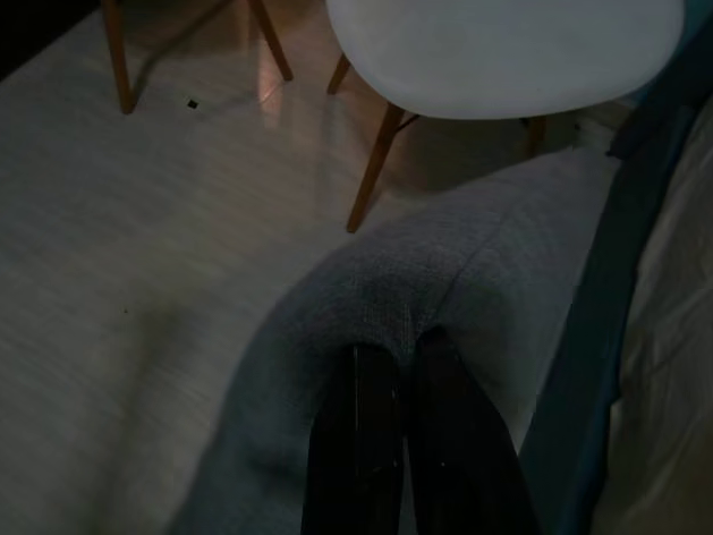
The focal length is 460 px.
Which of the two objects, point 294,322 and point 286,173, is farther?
point 286,173

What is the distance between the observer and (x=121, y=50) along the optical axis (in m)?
0.848

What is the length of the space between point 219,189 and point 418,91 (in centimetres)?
52.4

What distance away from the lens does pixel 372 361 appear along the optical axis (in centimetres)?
9.0

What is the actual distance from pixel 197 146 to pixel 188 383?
1.534 ft

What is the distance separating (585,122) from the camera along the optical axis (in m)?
0.982

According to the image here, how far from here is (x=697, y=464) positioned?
1.350ft

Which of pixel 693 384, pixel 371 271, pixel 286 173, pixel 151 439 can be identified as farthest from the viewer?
pixel 286 173

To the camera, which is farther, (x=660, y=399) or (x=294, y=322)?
(x=660, y=399)

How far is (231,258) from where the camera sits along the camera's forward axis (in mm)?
854

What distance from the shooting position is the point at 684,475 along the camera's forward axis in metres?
0.424

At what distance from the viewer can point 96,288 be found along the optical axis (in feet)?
2.753

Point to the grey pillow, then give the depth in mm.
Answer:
(446,273), 97 mm

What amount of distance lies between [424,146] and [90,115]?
698mm

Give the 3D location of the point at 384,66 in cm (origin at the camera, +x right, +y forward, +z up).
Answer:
(3.1, 50.2, 22.1)

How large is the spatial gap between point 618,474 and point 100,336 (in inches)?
32.10

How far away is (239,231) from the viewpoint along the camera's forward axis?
87.1cm

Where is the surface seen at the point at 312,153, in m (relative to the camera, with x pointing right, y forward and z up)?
(-0.090, 0.936, 0.232)
